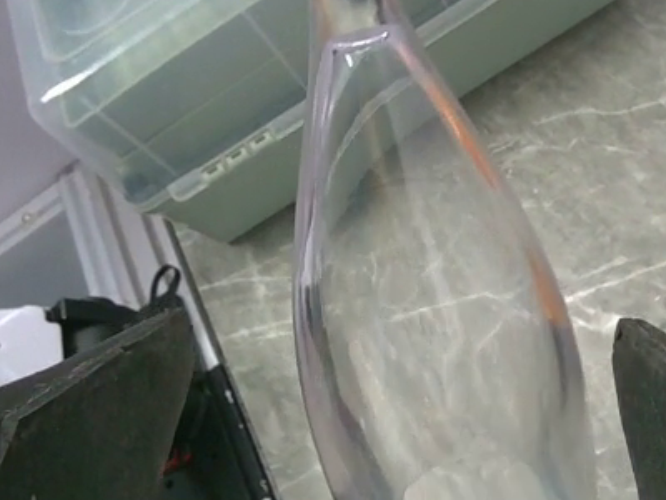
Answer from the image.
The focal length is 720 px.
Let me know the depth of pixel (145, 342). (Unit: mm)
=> Approx. 134 millimeters.
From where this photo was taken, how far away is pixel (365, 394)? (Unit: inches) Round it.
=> Approx. 5 inches.
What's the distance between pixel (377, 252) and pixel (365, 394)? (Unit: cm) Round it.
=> Approx. 3 centimeters.
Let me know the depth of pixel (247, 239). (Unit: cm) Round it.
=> Approx. 62 centimeters.
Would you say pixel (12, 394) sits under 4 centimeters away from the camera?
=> Nope.
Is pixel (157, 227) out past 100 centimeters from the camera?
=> Nope.
